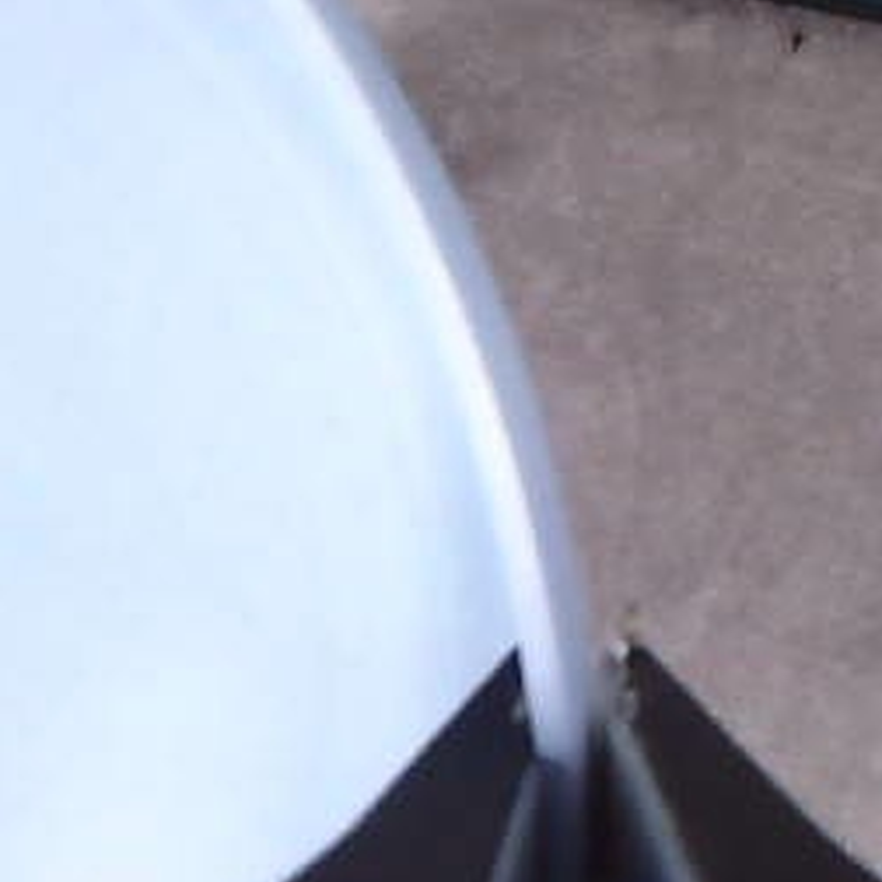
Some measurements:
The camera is 31.1 centimetres above the table.
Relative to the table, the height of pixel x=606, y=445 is 0.0 centimetres.
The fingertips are 17.9 centimetres off the table.
